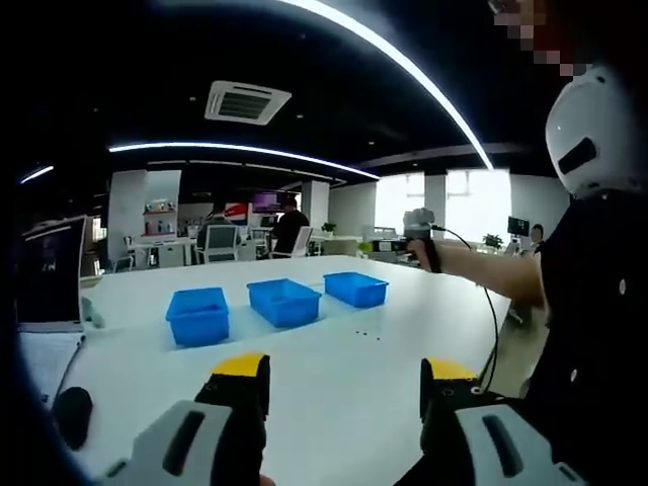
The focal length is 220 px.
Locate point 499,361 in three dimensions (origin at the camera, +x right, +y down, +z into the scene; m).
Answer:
(1.304, 0.824, 1.183)

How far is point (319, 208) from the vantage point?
4.840 metres

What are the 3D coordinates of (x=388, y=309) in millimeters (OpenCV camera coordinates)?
(132, 129, 524)

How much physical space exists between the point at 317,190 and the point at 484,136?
3.695 meters

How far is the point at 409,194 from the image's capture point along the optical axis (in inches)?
169.09

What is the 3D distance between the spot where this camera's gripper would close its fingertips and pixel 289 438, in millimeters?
133

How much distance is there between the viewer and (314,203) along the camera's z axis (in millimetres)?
4744

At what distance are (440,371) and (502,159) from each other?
4.469m

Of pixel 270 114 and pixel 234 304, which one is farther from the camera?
pixel 270 114

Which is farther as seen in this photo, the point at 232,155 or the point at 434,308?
the point at 232,155

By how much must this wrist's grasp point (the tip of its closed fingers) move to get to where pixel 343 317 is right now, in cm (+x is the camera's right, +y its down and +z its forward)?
(1.8, 7.6, 32.4)

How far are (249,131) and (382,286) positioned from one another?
11.156 ft

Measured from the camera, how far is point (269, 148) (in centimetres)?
332.9

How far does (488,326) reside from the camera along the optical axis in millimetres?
391

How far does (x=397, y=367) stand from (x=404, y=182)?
4690mm

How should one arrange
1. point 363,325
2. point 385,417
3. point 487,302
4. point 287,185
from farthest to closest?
1. point 287,185
2. point 487,302
3. point 363,325
4. point 385,417

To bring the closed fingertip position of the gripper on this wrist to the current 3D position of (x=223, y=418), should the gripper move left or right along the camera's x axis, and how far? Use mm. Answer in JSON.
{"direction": "left", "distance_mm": 37}

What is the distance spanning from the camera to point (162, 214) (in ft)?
8.981

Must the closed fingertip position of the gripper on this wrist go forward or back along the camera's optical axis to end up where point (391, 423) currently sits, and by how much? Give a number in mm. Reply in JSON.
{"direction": "forward", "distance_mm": 47}

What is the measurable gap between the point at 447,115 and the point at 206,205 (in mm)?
4897

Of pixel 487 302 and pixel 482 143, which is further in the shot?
pixel 482 143

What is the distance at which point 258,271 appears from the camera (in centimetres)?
87.9

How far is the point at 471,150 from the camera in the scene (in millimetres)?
2773

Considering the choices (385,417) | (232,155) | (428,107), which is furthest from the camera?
(232,155)

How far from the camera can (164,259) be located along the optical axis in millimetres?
2334

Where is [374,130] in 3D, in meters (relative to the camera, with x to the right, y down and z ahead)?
(0.586, -2.012, 2.866)

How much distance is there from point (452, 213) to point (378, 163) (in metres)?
1.824
